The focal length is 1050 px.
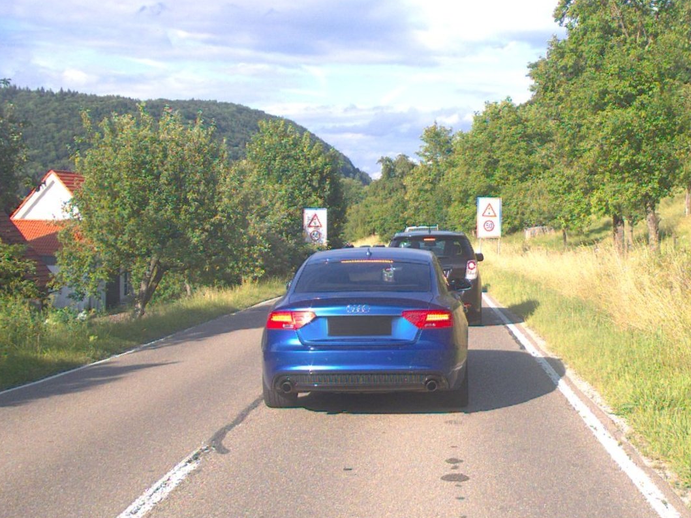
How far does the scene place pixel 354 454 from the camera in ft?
25.1

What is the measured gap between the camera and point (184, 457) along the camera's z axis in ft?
24.9

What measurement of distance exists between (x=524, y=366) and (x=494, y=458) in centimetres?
501

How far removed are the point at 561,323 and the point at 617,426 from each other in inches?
337

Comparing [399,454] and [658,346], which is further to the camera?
[658,346]

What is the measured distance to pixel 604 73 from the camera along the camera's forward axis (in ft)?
93.8

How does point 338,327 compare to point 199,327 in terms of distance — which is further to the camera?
point 199,327

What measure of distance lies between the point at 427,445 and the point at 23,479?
108 inches

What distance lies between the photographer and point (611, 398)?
10.0 metres

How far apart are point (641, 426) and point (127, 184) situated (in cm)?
2630

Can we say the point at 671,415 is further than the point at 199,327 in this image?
No

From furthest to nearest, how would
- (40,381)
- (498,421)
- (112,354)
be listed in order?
(112,354) > (40,381) > (498,421)

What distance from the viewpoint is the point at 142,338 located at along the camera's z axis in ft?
59.2

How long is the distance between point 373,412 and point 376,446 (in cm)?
113

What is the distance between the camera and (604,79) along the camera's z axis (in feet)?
91.5

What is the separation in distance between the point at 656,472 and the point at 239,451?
2928mm

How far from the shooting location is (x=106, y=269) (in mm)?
33452

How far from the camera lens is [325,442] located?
8207 millimetres

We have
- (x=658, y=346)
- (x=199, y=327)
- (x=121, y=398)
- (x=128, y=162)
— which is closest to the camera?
(x=121, y=398)

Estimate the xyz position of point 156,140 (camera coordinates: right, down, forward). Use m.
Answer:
(-6.00, -3.61, 34.51)

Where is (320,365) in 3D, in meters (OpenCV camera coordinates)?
(-0.19, 0.81, 8.54)

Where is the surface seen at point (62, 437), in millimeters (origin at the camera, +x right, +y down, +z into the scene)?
(-2170, 1315, 8496)

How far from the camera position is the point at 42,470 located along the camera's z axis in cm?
722
